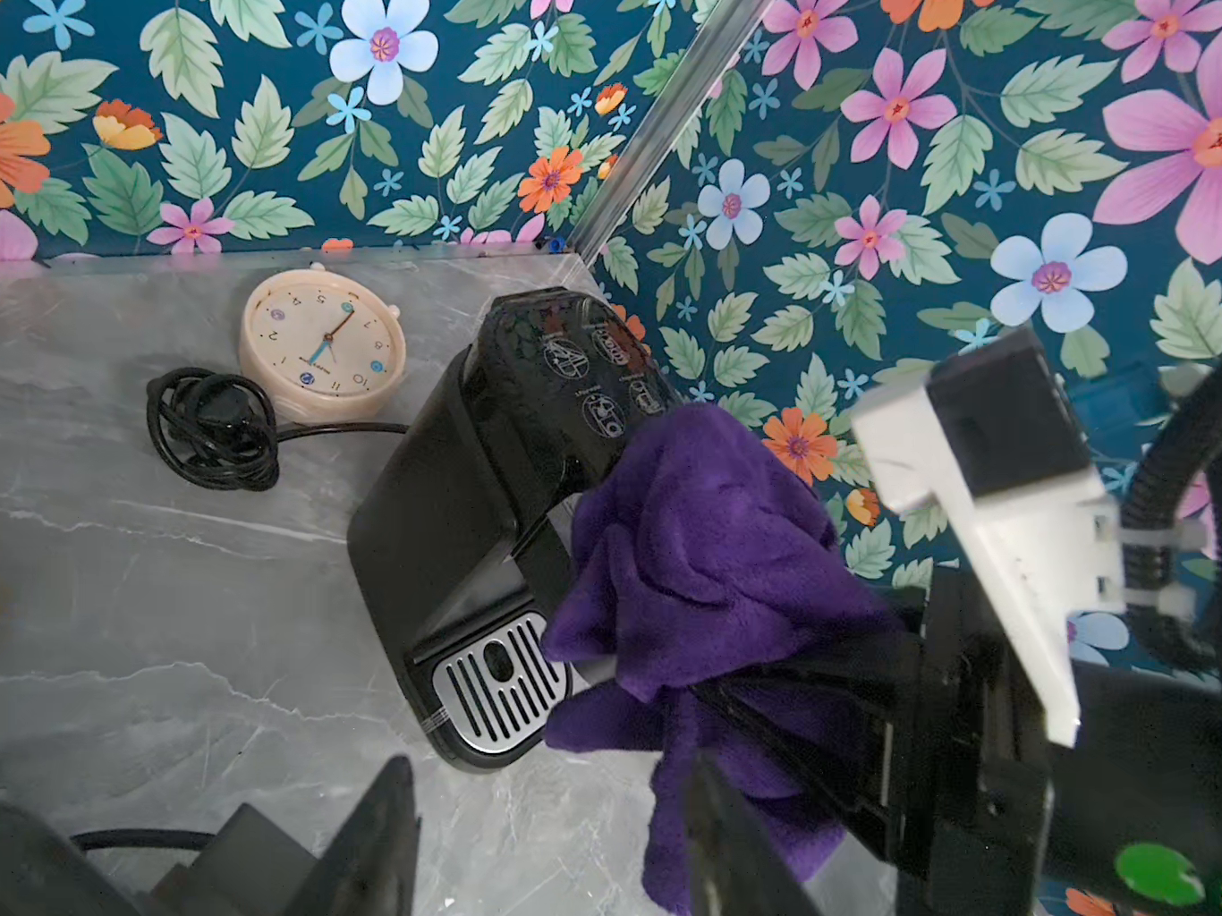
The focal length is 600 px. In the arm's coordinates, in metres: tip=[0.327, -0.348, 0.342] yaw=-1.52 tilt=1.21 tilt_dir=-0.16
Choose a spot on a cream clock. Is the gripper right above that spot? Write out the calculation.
Cream clock: at (322, 354)
Spot straight below the gripper: (261, 910)
Offset right in the picture ≈ -0.058 m (measured in the arm's xy plane; from this camera angle, the point appears right of the landing spot)
Offset up in the picture ≈ 0.329 m
Picture right, in the arm's axes = (cos(yaw), sin(yaw)) = (cos(-1.52), sin(-1.52)) = (0.051, -0.999)
Picture up, in the arm's axes = (-sin(yaw), cos(yaw)) = (0.999, 0.051)
Move = offset right · picture right + offset up · picture up = -0.058 · (0.051, -0.999) + 0.329 · (0.999, 0.051) = (0.326, 0.075) m
New position = tip + move = (0.327, -0.348) + (0.326, 0.075) = (0.653, -0.273) m
Length of the move = √(0.326² + 0.075²) = 0.335 m
Lined up (within 0.02 m)? 0.335 ≥ 0.02, so no
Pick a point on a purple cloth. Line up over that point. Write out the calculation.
Purple cloth: at (698, 542)
Spot straight below the gripper: (261, 910)
Offset right in the picture ≈ 0.072 m
Offset up in the picture ≈ 0.080 m
Picture right, in the arm's axes = (cos(yaw), sin(yaw)) = (cos(-1.52), sin(-1.52)) = (0.051, -0.999)
Picture up, in the arm's axes = (-sin(yaw), cos(yaw)) = (0.999, 0.051)
Move = offset right · picture right + offset up · picture up = 0.072 · (0.051, -0.999) + 0.080 · (0.999, 0.051) = (0.084, -0.068) m
New position = tip + move = (0.327, -0.348) + (0.084, -0.068) = (0.411, -0.416) m
Length of the move = √(0.084² + (-0.068)²) = 0.108 m
Lined up to begin with (within 0.02 m)? 0.108 ≥ 0.02, so no
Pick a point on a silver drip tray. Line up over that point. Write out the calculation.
Silver drip tray: at (498, 691)
Spot straight below the gripper: (261, 910)
Offset right in the picture ≈ 0.116 m
Offset up in the picture ≈ 0.117 m
Picture right, in the arm's axes = (cos(yaw), sin(yaw)) = (cos(-1.52), sin(-1.52)) = (0.051, -0.999)
Picture up, in the arm's axes = (-sin(yaw), cos(yaw)) = (0.999, 0.051)
Move = offset right · picture right + offset up · picture up = 0.116 · (0.051, -0.999) + 0.117 · (0.999, 0.051) = (0.123, -0.110) m
New position = tip + move = (0.327, -0.348) + (0.123, -0.110) = (0.450, -0.458) m
Length of the move = √(0.123² + (-0.110)²) = 0.165 m
Lined up to begin with (within 0.02 m)? 0.165 ≥ 0.02, so no
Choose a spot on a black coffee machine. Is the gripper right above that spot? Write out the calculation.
Black coffee machine: at (521, 421)
Spot straight below the gripper: (261, 910)
Offset right in the picture ≈ 0.038 m
Offset up in the picture ≈ 0.170 m
Picture right, in the arm's axes = (cos(yaw), sin(yaw)) = (cos(-1.52), sin(-1.52)) = (0.051, -0.999)
Picture up, in the arm's axes = (-sin(yaw), cos(yaw)) = (0.999, 0.051)
Move = offset right · picture right + offset up · picture up = 0.038 · (0.051, -0.999) + 0.170 · (0.999, 0.051) = (0.172, -0.029) m
New position = tip + move = (0.327, -0.348) + (0.172, -0.029) = (0.499, -0.377) m
Length of the move = √(0.172² + (-0.029)²) = 0.174 m
Lined up (within 0.02 m)? 0.174 ≥ 0.02, so no
